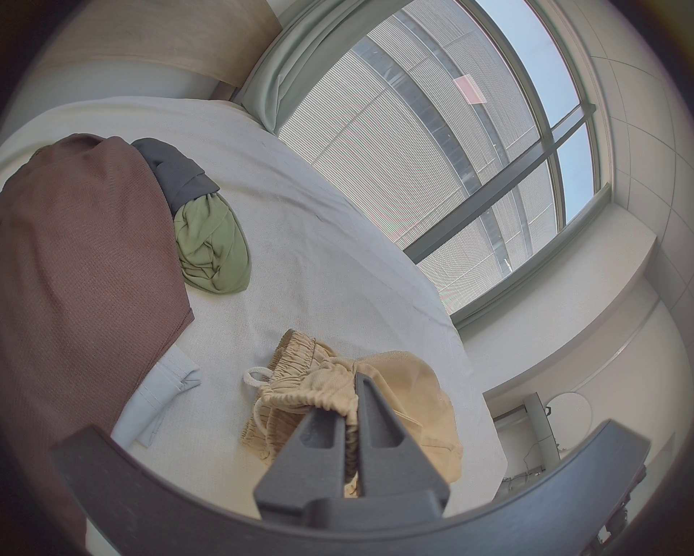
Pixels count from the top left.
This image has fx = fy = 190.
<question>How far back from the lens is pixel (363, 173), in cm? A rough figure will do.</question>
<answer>~110 cm</answer>
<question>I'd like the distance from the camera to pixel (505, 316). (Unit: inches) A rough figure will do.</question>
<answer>~61 in</answer>
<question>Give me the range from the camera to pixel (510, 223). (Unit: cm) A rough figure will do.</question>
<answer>~128 cm</answer>
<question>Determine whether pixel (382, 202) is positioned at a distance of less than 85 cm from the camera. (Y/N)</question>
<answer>N</answer>
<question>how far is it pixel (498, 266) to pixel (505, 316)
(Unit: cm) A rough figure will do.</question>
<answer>~52 cm</answer>
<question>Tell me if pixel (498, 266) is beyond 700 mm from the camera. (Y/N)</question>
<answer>Y</answer>
